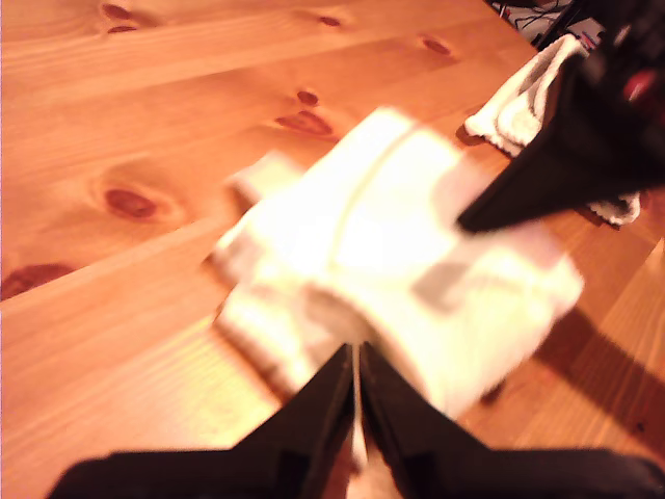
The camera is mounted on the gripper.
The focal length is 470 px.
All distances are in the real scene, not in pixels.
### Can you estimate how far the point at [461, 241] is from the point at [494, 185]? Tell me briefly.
approx 2.9 centimetres

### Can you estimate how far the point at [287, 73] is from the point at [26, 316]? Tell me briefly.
approx 22.8 centimetres

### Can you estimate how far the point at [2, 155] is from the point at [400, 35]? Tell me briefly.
approx 33.1 centimetres

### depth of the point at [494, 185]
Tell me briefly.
Depth: 20.7 centimetres.

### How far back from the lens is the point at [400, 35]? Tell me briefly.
About 42.4 centimetres from the camera.

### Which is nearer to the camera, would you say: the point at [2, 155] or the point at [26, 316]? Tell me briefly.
Should be the point at [26, 316].

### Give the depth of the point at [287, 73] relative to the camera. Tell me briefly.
Around 33.2 centimetres.

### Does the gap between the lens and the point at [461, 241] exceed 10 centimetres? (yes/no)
yes

